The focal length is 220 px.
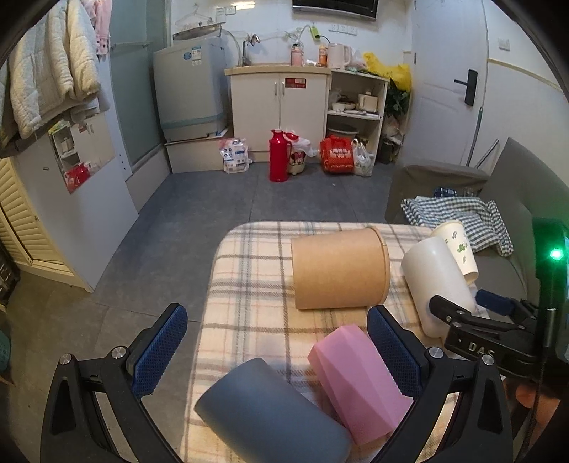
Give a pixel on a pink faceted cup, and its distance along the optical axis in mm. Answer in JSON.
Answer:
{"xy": [356, 381], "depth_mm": 128}

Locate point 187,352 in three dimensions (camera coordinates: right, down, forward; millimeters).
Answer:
(-308, 376, 652)

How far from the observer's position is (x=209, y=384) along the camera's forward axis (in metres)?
0.169

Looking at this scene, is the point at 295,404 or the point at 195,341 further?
the point at 195,341

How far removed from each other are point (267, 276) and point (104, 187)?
1125mm

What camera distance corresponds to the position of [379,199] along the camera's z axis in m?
1.340

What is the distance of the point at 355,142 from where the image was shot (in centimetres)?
146.8

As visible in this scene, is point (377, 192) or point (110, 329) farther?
point (377, 192)

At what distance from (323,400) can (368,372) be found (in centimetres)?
6.2

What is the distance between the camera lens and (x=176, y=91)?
1.171 metres

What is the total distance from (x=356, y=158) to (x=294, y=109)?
0.587 metres

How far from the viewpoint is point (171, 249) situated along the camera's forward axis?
101.3 centimetres

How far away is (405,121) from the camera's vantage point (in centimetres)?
152.1

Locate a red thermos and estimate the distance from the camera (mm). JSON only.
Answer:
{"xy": [279, 156], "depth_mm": 1340}

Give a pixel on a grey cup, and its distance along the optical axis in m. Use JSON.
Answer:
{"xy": [270, 413], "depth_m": 0.105}

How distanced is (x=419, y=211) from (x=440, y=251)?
58.9 centimetres

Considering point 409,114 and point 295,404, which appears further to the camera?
point 409,114

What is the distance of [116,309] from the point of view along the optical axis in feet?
2.440

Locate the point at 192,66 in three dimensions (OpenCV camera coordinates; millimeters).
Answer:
(-568, -1201, 1044)

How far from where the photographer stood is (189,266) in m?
0.937
